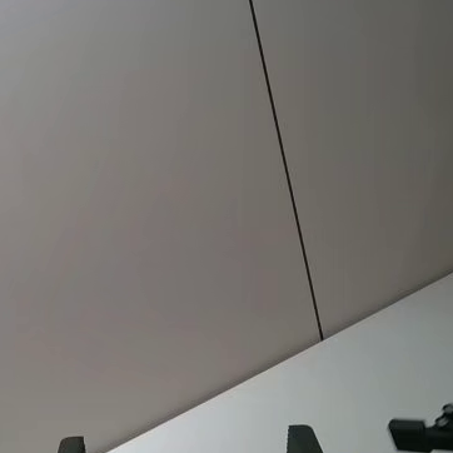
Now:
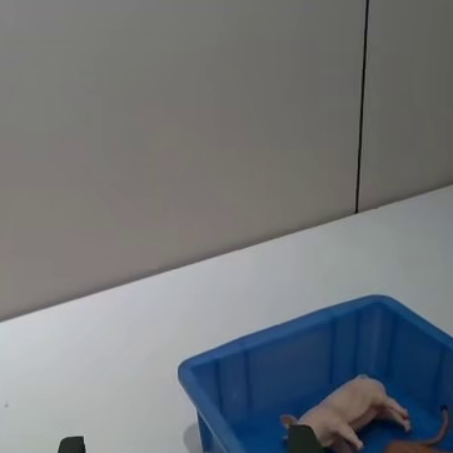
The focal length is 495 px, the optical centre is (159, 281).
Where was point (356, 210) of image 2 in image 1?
[320, 336]
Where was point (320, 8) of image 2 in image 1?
[241, 170]
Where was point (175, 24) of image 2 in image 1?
[109, 210]
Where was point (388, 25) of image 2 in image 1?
[308, 171]
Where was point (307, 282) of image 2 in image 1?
[279, 428]
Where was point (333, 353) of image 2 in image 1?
out of view
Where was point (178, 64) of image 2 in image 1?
[117, 243]
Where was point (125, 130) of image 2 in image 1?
[77, 311]
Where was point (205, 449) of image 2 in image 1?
out of view
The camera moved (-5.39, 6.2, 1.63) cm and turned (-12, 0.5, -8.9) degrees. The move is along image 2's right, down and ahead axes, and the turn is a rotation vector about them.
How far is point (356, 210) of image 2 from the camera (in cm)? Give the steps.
In image 1: (320, 336)
Lens distortion: small
With the camera's turn undone = (320, 336) rotated by (12, -0.5, 8.9) degrees = (312, 256)
Disparity in y = 256 - 210 = 46 px
Pixels from centre = 256 - 281 = -25 px
Depth = (focal length * move down - pixels from centre * move ahead) / disparity = (495 * 6.2 - (-25) * 1.63) / 46 = (3069 - (-40.75)) / 46 = 3109.75 / 46 = 67.6 cm
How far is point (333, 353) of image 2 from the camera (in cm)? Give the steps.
In image 1: out of view, so can't triangulate
Depth ≈ 36.6 cm
